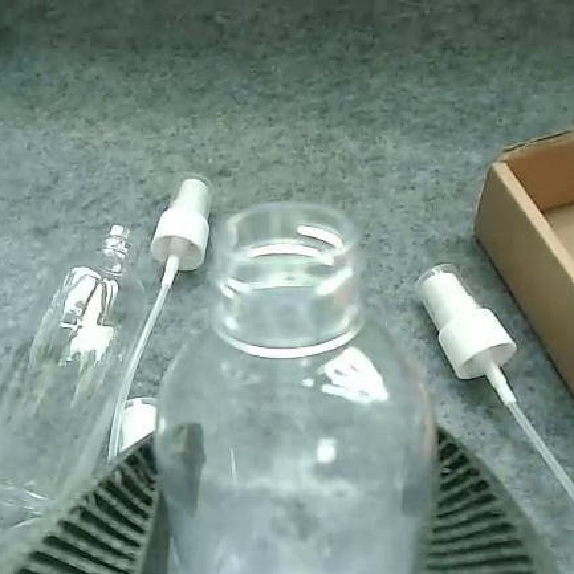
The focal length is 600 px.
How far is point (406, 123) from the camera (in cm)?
29.4
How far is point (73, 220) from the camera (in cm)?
28.1
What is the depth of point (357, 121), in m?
0.298
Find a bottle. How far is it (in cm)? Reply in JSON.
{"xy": [39, 444], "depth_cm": 22.7}
